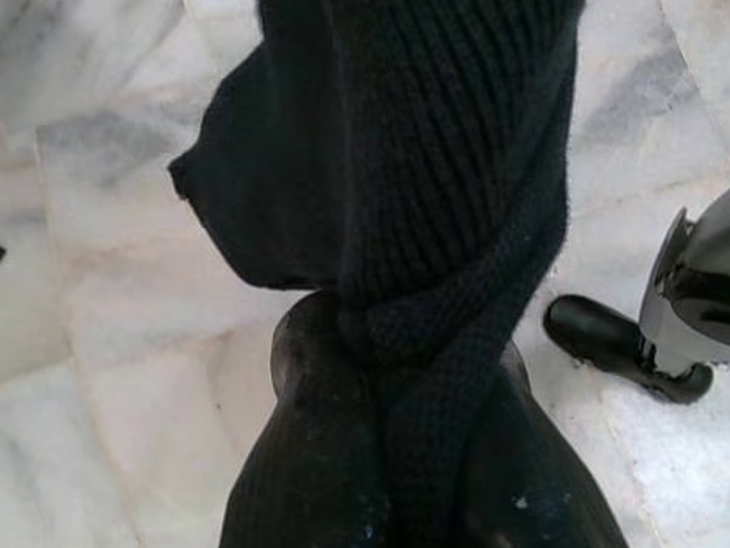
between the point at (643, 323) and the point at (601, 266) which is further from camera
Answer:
the point at (601, 266)
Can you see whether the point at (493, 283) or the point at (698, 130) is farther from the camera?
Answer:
the point at (698, 130)
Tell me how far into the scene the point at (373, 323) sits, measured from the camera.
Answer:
0.065 m
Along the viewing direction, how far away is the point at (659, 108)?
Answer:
0.814 m
